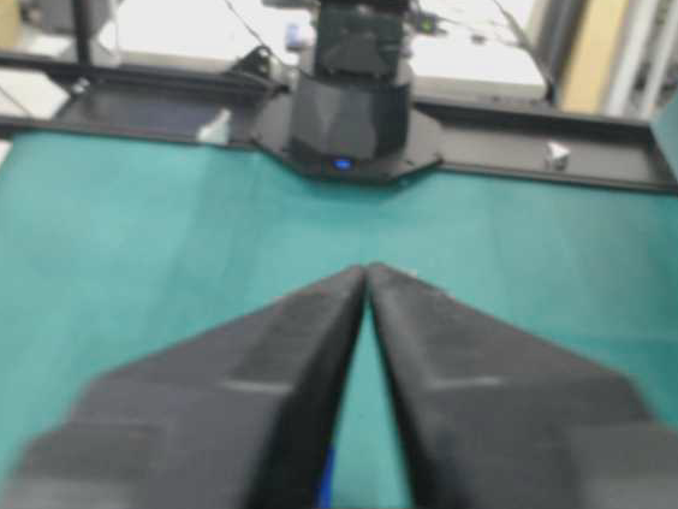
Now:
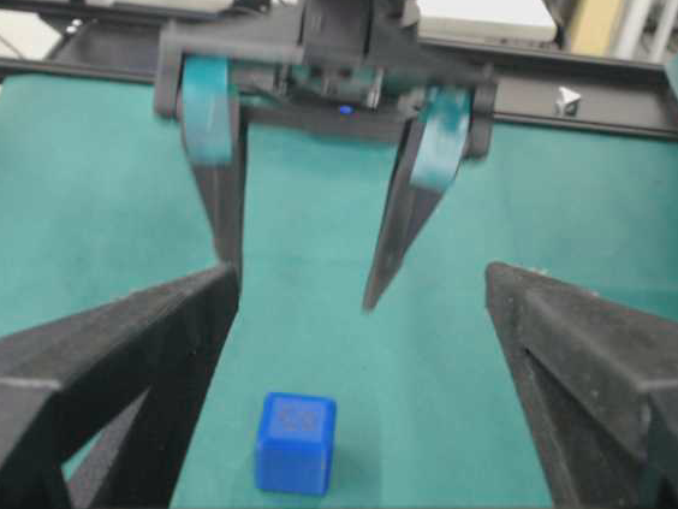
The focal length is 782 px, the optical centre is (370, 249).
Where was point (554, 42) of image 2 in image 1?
[545, 99]
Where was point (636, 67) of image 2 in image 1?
[623, 125]
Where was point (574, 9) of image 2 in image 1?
[564, 67]
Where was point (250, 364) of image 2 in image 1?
hidden
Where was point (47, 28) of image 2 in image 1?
[55, 87]
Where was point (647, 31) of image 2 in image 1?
[636, 88]
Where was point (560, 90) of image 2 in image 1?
[550, 146]
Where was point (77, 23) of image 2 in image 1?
[85, 83]
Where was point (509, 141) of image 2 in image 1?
[500, 194]
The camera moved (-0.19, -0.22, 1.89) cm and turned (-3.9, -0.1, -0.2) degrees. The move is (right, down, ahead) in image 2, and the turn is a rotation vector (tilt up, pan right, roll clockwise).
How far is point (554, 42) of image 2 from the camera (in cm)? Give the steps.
Same point in image 1: (545, 99)
Lens distortion: small
Without the rotation = (545, 99) rotated by (3.9, 0.1, 0.2) degrees = (550, 44)
Parallax in x = 550 - 554 = -4 px, too small to triangulate
Depth by eye ≈ 98.8 cm
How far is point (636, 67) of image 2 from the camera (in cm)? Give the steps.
Same point in image 1: (623, 125)
Lens distortion: small
Without the rotation = (623, 125) rotated by (3.9, 0.1, 0.2) degrees = (628, 71)
Parallax in x = 628 - 636 = -8 px, too small to triangulate
Depth by eye ≈ 80.0 cm
